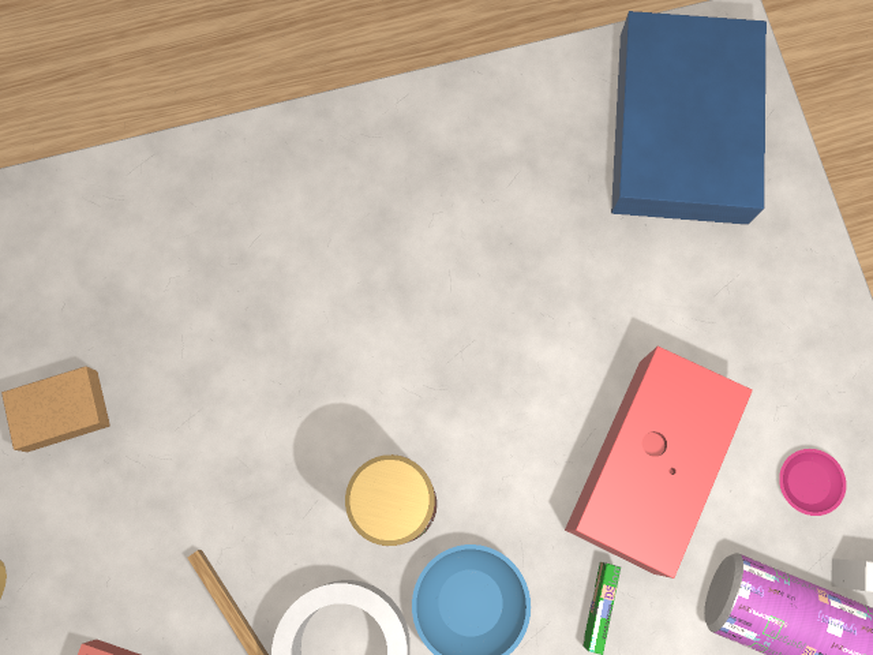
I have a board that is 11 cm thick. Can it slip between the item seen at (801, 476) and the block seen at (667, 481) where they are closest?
no
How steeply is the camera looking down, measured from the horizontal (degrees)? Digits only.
77
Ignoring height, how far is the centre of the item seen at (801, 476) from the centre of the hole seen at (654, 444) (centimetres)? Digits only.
15
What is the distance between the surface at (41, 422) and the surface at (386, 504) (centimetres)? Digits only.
33
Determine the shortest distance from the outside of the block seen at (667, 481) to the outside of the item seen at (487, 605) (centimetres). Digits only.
5
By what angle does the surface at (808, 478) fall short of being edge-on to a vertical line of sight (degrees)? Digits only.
90
